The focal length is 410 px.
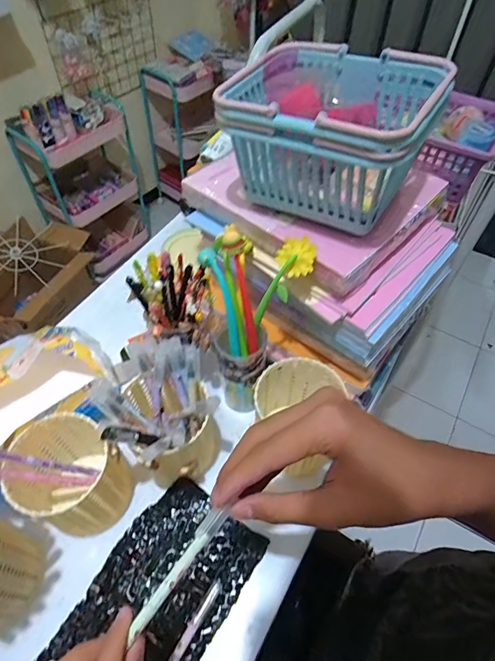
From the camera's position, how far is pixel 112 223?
6.226ft

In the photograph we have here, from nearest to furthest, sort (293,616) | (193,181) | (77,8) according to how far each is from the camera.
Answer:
1. (193,181)
2. (293,616)
3. (77,8)

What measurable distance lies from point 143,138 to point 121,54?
327mm

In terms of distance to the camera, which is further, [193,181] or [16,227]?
[16,227]

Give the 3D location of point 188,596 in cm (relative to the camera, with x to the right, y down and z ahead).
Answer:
(-5.3, 23.7, 36.1)

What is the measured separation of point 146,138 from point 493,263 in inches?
72.99

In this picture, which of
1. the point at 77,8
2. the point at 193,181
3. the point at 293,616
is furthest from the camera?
the point at 77,8

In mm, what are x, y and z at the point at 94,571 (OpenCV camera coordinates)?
(-138, 219, 367)

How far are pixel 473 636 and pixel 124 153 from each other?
204.7 centimetres

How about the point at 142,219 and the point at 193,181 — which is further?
the point at 142,219

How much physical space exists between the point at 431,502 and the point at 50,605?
1.095 feet

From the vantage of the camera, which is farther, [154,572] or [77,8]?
[77,8]

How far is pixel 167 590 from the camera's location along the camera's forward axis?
251mm

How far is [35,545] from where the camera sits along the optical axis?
37.5 centimetres

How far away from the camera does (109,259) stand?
2.004 meters

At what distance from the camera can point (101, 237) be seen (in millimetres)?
1906

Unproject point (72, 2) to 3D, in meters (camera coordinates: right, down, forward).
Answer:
(-0.632, -1.180, 1.518)

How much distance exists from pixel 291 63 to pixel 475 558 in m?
0.504

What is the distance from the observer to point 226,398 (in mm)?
477

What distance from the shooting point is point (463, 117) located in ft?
1.573

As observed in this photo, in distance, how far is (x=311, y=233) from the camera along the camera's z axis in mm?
372

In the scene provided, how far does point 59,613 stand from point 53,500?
0.097 m

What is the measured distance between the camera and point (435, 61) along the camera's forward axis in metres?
0.325
